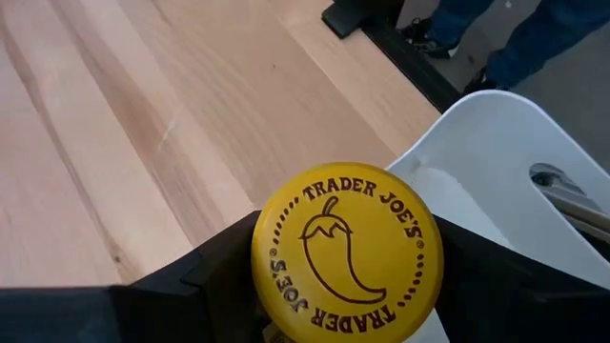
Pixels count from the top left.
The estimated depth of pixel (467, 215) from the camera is 7.2 in.
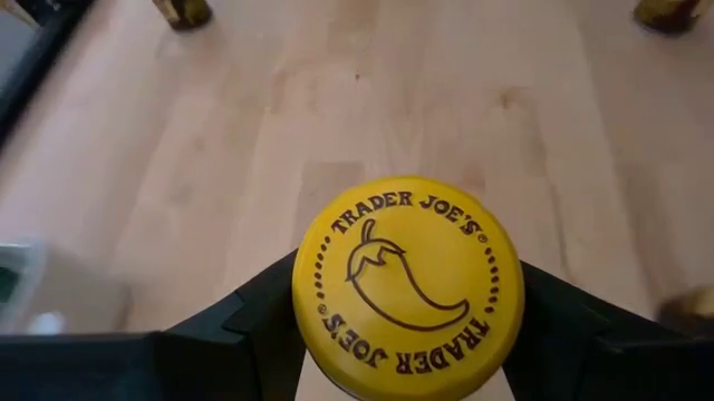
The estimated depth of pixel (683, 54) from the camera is 11.9 in.
